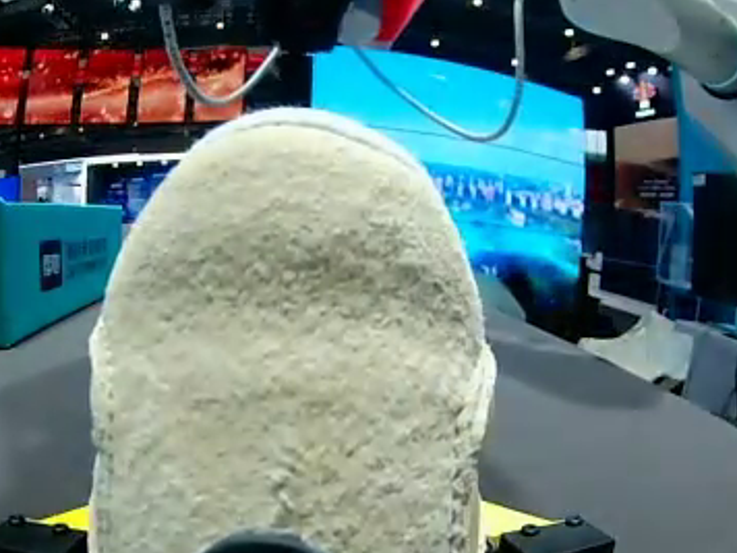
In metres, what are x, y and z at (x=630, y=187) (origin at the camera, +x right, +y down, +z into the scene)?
(3.082, -1.144, 4.432)

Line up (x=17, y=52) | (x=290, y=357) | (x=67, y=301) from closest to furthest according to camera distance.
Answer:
(x=290, y=357) → (x=67, y=301) → (x=17, y=52)

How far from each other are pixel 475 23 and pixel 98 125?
457.9 cm

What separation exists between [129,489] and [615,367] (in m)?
0.456

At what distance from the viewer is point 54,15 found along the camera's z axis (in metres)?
3.643

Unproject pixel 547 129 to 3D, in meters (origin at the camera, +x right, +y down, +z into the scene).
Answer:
(1.145, -0.959, 2.526)

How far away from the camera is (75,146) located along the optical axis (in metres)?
4.335

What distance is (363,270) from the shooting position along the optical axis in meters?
0.064

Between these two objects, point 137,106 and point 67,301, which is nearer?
point 67,301

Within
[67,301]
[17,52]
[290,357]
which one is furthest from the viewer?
[17,52]

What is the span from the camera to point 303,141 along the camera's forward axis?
6.8 cm

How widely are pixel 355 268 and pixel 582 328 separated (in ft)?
12.651

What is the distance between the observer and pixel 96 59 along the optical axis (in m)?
4.270

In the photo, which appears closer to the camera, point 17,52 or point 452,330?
point 452,330

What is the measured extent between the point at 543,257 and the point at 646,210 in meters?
2.677

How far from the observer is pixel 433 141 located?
2.396 meters

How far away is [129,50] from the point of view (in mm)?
4401

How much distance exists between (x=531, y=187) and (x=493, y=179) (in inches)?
10.64

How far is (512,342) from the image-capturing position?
1.546 feet

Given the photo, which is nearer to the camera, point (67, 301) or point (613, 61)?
point (67, 301)

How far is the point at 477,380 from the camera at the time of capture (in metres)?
0.065

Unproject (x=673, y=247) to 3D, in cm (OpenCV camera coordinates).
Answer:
(166.6, -22.5, 196.5)

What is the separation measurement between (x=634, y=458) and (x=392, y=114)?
234.3 centimetres
